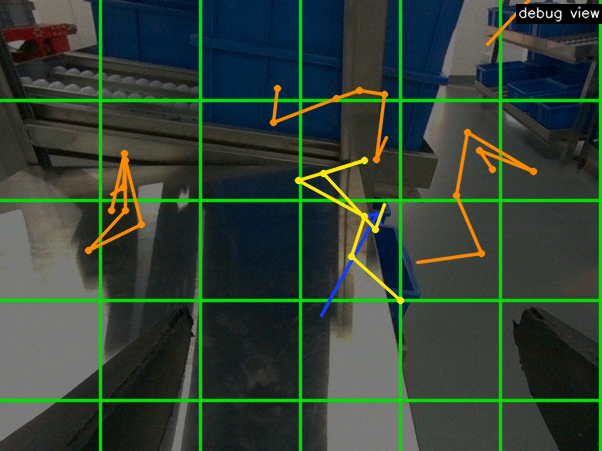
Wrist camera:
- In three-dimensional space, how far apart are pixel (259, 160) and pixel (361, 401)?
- Around 53.9 cm
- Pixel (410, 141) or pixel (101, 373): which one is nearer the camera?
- Pixel (101, 373)
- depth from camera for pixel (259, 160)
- Around 77.1 cm
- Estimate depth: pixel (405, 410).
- Around 30.9 cm
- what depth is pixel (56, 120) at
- Around 79.2 cm
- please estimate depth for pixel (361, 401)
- Around 32.0 cm
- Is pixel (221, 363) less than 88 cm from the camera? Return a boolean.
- True
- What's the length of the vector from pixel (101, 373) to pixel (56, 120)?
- Around 86.7 cm
